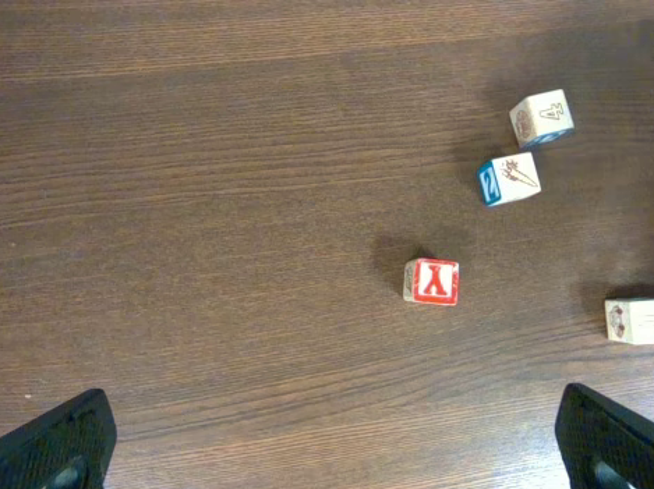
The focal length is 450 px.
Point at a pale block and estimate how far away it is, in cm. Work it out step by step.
Pixel: (509, 179)
Edge pixels: (482, 185), (536, 172)
Apparent size = √((536 - 482)² + (185 - 172)²) = 56 px
True size ≈ 3.8 cm
Depth = focal length · true size / apparent size = 450 · 3.8 / 56 = 30.5 cm
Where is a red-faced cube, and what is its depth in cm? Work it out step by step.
Pixel: (431, 273)
Edge pixels: (429, 302), (433, 259)
Apparent size = √((433 - 429)² + (302 - 259)²) = 43 px
True size ≈ 3.0 cm
Depth = focal length · true size / apparent size = 450 · 3.0 / 43 = 31.4 cm
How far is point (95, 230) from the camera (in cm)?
32.9
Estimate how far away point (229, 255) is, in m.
0.334
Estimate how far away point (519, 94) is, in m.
0.364
